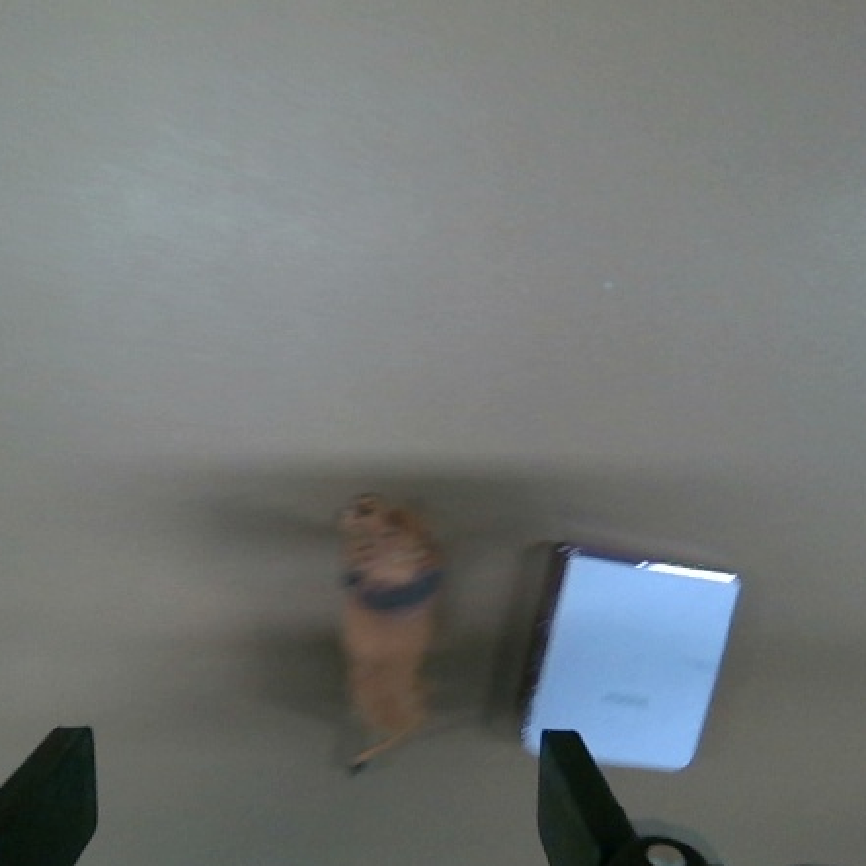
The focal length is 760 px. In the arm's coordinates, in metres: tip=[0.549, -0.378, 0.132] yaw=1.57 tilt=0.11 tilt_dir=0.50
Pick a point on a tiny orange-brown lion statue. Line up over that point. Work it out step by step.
Tiny orange-brown lion statue: at (393, 568)
Going straight down, the gripper lands at: (322, 552)
Error right in the image ≈ 0.023 m
Error up in the image ≈ 0.013 m, ignoring height (the point only appears below the landing spot because of the viewpoint)
Image right, in the arm's axes = (cos(yaw), sin(yaw)) = (cos(1.57), sin(1.57)) = (0.001, 1.000)
Image up, in the arm's axes = (-sin(yaw), cos(yaw)) = (-1.000, 0.001)
Move = error right · image right + error up · image up = 0.023 · (0.001, 1.000) + 0.013 · (-1.000, 0.001) = (-0.013, 0.023) m
Target = tip + move = (0.549, -0.378) + (-0.013, 0.023) = (0.536, -0.355) m
Distance to move = √((-0.013)² + 0.023²) = 0.026 m
Lined up to begin with (within 0.02 m)? 0.026 ≥ 0.02, so no
